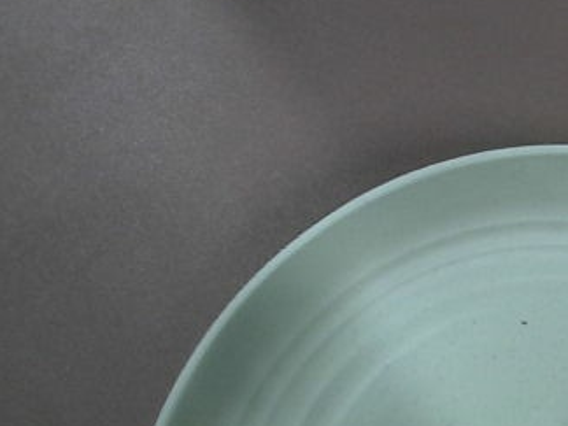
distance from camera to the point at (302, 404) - 217 millimeters
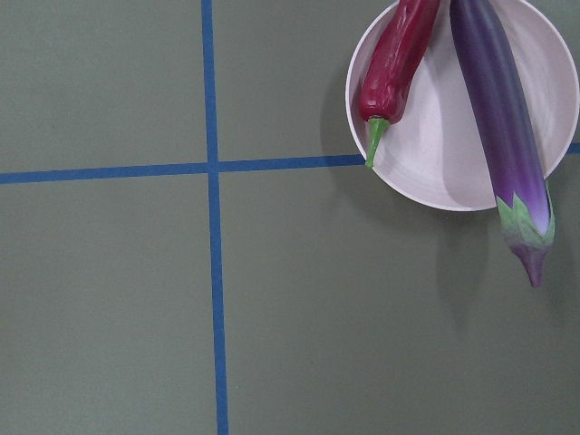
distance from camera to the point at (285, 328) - 384 millimeters
